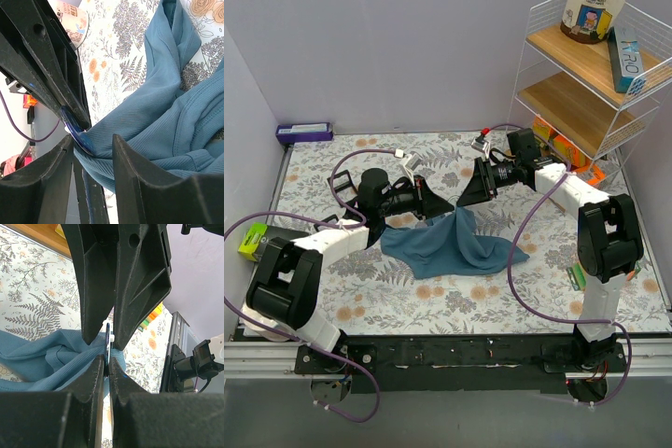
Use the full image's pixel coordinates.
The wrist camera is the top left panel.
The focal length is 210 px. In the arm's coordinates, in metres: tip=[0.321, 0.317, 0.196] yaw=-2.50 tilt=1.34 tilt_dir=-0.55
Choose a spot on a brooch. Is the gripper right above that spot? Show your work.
Brooch: at (80, 134)
Going straight down, the gripper lands at: (214, 147)
Error right in the picture ≈ -0.006 m
Error up in the picture ≈ 0.002 m
Picture right, in the arm's axes = (cos(yaw), sin(yaw)) = (cos(-2.50), sin(-2.50)) = (-0.801, -0.598)
Picture up, in the arm's axes = (-sin(yaw), cos(yaw)) = (0.598, -0.801)
Move = error right * picture right + error up * picture up = -0.006 * (-0.801, -0.598) + 0.002 * (0.598, -0.801) = (0.006, 0.002) m
Target = tip + move = (0.321, 0.317) + (0.006, 0.002) = (0.327, 0.319) m
Distance to move = sqrt(0.006^2 + 0.002^2) = 0.006 m
Lined up (within 0.02 m)? 0.006 < 0.02, so yes
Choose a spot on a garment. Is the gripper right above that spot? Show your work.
Garment: at (199, 99)
Going straight down, the gripper lands at: (214, 147)
Error right in the picture ≈ 0.006 m, after correcting for the viewing angle (in raw pixels, the point is left of the landing spot)
Error up in the picture ≈ 0.049 m
Picture right, in the arm's axes = (cos(yaw), sin(yaw)) = (cos(-2.50), sin(-2.50)) = (-0.801, -0.598)
Picture up, in the arm's axes = (-sin(yaw), cos(yaw)) = (0.598, -0.801)
Move = error right * picture right + error up * picture up = 0.006 * (-0.801, -0.598) + 0.049 * (0.598, -0.801) = (0.024, -0.043) m
Target = tip + move = (0.321, 0.317) + (0.024, -0.043) = (0.345, 0.274) m
Distance to move = sqrt(0.024^2 + (-0.043)^2) = 0.049 m
Lined up (within 0.02 m)? 0.049 >= 0.02, so no
